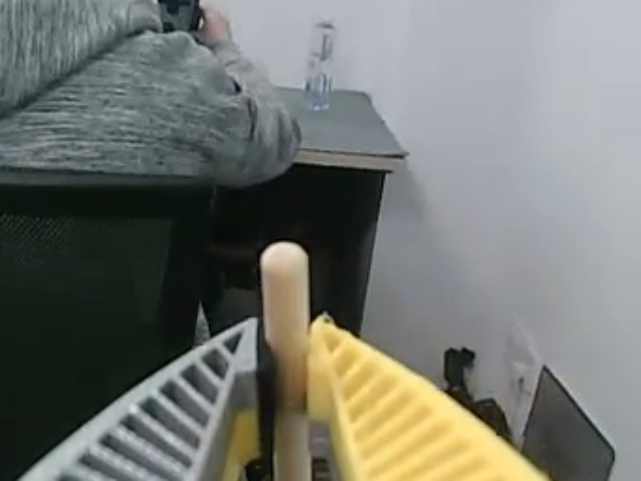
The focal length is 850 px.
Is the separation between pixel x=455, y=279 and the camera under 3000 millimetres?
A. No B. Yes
B.
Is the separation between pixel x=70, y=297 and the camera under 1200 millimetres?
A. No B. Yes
B.
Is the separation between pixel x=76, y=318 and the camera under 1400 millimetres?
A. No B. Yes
B.
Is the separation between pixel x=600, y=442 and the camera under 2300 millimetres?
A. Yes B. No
A.
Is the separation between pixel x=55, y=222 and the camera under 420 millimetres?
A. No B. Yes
A.
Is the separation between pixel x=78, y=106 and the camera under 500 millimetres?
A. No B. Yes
A.
